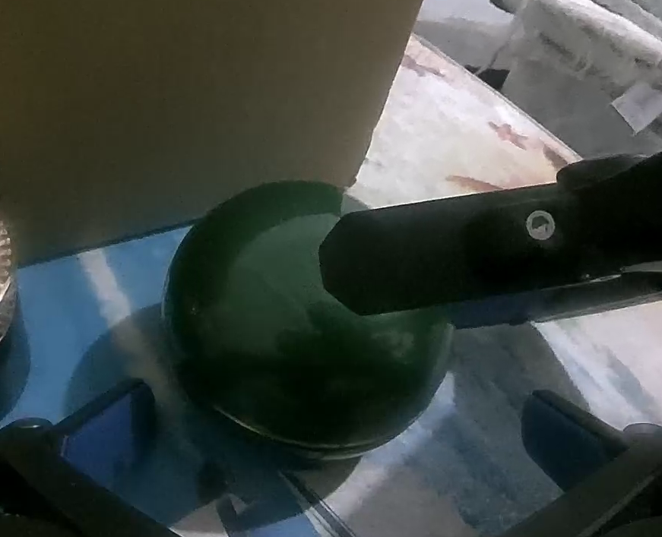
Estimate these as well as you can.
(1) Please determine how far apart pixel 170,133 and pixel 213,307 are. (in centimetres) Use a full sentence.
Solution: Going straight from pixel 170,133 to pixel 213,307 covers 6.9 cm.
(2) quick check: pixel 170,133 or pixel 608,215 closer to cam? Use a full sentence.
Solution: Comparing how far pixel 170,133 and pixel 608,215 are from the camera, the nearer is pixel 608,215.
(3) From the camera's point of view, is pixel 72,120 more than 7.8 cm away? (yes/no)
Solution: Yes
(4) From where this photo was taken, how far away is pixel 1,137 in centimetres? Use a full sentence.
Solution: As far as I can tell, pixel 1,137 is 13.1 cm from the camera.
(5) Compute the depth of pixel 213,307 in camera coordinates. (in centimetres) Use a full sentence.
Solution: The camera sees pixel 213,307 at a depth of 12.5 cm.
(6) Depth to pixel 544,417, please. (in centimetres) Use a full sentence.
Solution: The camera sees pixel 544,417 at a depth of 11.8 cm.
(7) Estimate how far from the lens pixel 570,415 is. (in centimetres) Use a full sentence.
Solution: Seen from the camera, pixel 570,415 lies at a depth of 10.9 cm.
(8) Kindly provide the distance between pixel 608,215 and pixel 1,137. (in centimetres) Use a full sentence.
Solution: Between pixel 608,215 and pixel 1,137, the distance is 14.2 cm.
